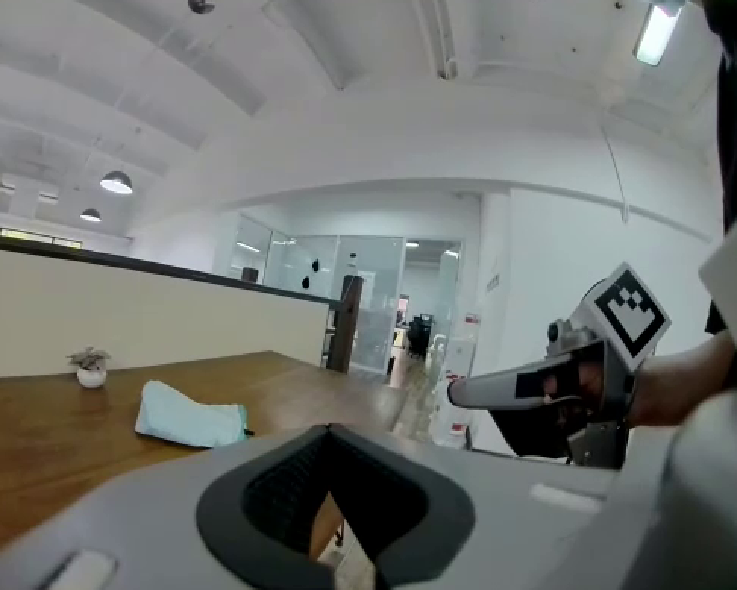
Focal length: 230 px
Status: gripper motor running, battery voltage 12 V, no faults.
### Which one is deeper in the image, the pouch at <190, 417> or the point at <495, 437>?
the point at <495, 437>

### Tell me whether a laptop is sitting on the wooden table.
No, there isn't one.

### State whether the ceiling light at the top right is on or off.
On

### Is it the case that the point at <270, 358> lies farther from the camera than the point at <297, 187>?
no

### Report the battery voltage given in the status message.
12 V

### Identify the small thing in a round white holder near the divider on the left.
It is a small potted plant.

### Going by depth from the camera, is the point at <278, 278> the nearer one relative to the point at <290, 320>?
no

